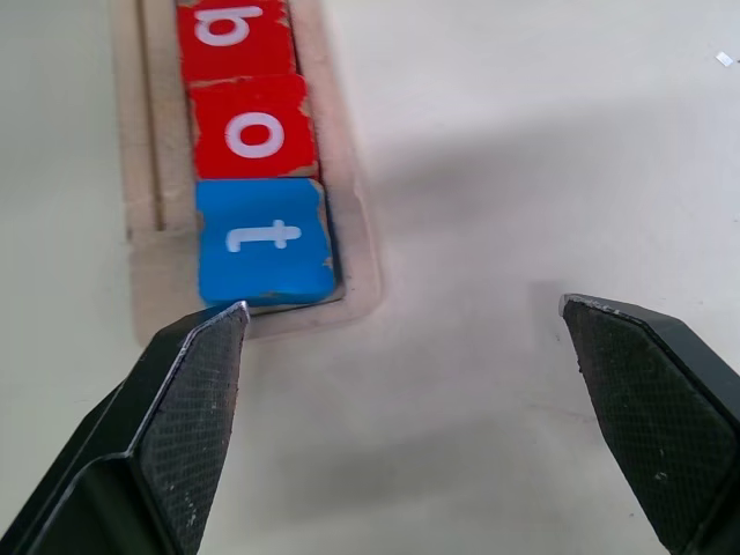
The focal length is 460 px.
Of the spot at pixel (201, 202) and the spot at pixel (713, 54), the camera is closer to the spot at pixel (201, 202).
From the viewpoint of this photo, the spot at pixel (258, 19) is 13 cm away.
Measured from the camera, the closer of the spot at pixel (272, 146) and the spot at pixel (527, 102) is the spot at pixel (272, 146).
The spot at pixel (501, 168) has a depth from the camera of 13 cm.
